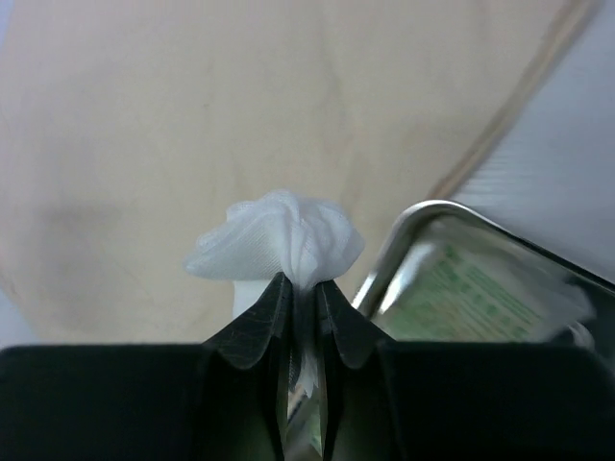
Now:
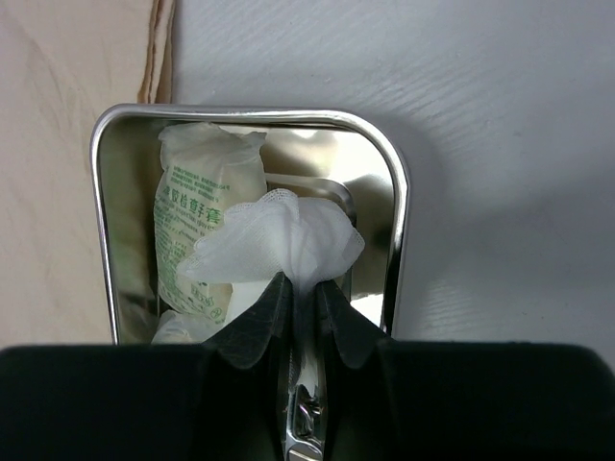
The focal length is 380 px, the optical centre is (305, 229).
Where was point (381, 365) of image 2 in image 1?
on the gripper
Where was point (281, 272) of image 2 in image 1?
moved
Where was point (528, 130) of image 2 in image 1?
out of view
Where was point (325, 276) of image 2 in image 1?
on the gripper
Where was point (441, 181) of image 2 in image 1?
out of view
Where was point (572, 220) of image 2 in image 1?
out of view
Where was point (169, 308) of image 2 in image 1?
hidden
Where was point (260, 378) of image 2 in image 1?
on the gripper
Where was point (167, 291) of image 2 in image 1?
hidden
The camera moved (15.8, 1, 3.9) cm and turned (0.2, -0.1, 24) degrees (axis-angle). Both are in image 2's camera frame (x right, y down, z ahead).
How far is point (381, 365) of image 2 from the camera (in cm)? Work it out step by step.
Match in image 1: it moves with the camera, so can't triangulate
Depth ≈ 3.3 cm
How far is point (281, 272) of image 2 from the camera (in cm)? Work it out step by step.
Match in image 1: it moved, so can't triangulate
Depth ≈ 13.5 cm
